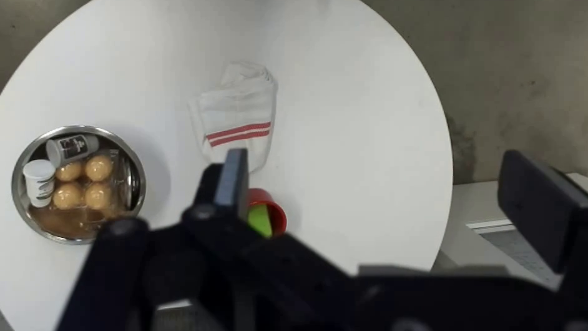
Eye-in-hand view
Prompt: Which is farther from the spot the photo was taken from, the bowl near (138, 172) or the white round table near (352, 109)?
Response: The white round table.

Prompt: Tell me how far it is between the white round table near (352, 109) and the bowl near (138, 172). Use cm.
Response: 42 centimetres.

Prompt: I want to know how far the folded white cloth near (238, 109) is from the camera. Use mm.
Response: 852 millimetres.

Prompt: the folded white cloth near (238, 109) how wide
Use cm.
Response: 16 centimetres.

